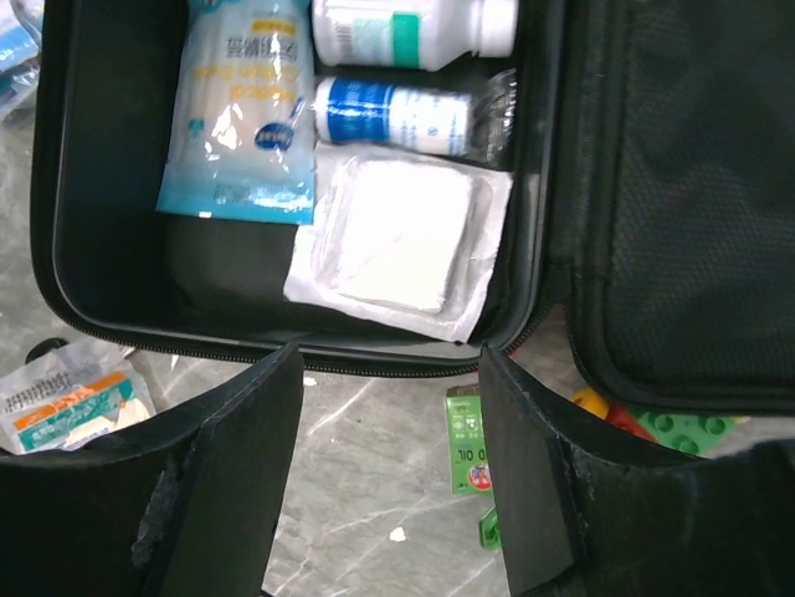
> Do you think the white bottle located at (406,34) or the medicine kit located at (650,214) is closer to the camera? Format: JSON
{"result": "medicine kit"}
> Width of the white packet located at (399,249) please. In cm, please. Format: JSON
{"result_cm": 10.4}
> The white packet located at (399,249) — depth in cm? Format: JSON
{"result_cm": 26.1}
> What distance separates the blue packet located at (241,154) from the camera in cm? Format: JSON
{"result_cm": 27.6}
